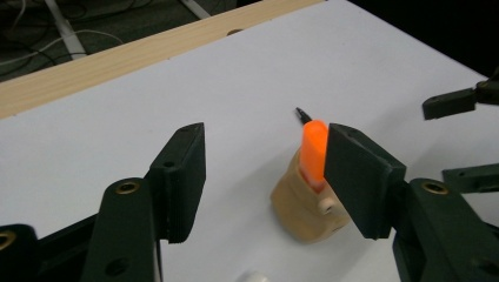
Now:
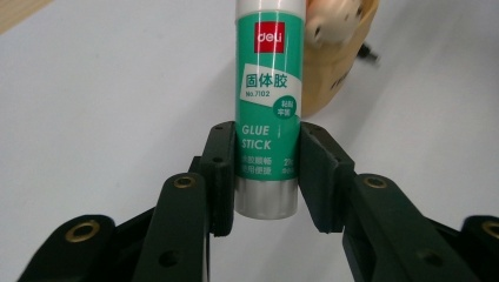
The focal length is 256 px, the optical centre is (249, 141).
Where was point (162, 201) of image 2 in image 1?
on the gripper
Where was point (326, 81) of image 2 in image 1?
[330, 228]
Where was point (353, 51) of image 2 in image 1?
hidden
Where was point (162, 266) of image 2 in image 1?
on the gripper
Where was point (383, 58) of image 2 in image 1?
hidden
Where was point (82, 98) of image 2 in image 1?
[128, 167]
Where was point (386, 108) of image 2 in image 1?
[379, 254]
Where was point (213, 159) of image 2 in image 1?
on the gripper
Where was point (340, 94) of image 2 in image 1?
[342, 228]
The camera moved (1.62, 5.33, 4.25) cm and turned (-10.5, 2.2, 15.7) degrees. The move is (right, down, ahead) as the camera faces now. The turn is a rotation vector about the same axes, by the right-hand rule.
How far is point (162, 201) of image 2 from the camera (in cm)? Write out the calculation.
In image 1: it moves with the camera, so can't triangulate
Depth ~ 6.0 cm
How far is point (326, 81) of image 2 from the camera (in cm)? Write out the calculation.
In image 1: (330, 228)
Lens distortion: small
With the camera's turn undone = (330, 228) rotated by (10.5, -2.2, -15.7) degrees = (330, 156)
Parallax in y = 156 - 81 = 75 px
Pixels from centre = 156 - 141 = 15 px
Depth = (focal length * move down - pixels from centre * move ahead) / parallax = (256 * 5.33 - 15 * 4.25) / 75 = (1364.48 - 63.75) / 75 = 1300.73 / 75 = 17.3 cm
